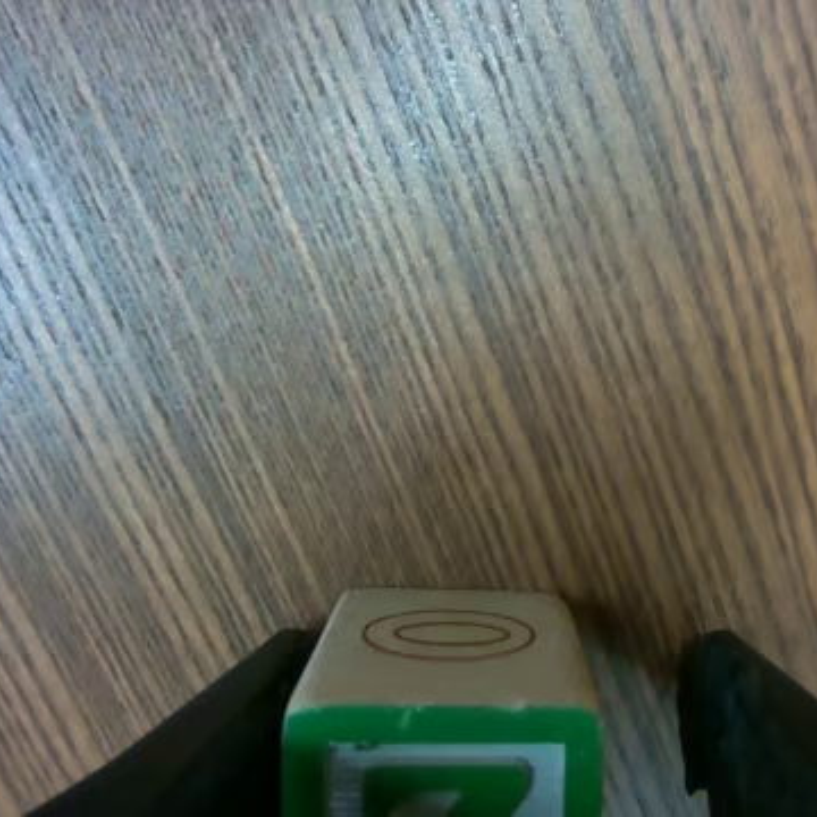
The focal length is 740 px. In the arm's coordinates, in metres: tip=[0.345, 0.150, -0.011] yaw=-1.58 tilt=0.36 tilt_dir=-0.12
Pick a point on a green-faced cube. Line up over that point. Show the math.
Green-faced cube: pixel (443, 725)
Where the gripper would land: (504, 670)
Offset right in the picture ≈ -0.006 m
Offset up in the picture ≈ 0.007 m (as if seen from straight overhead; perspective puts the point's pixel below the landing spot)
Picture right, in the arm's axes = (cos(yaw), sin(yaw)) = (cos(-1.58), sin(-1.58)) = (-0.009, -1.000)
Picture up, in the arm's axes = (-sin(yaw), cos(yaw)) = (1.000, -0.009)
Move = offset right · picture right + offset up · picture up = -0.006 · (-0.009, -1.000) + 0.007 · (1.000, -0.009) = (0.007, 0.006) m
Goal = tip + move = (0.345, 0.150) + (0.007, 0.006) = (0.352, 0.156) m
Distance to move = √(0.007² + 0.006²) = 0.009 m
Lined up before moving (within 0.02 m)? 0.009 < 0.02, so yes
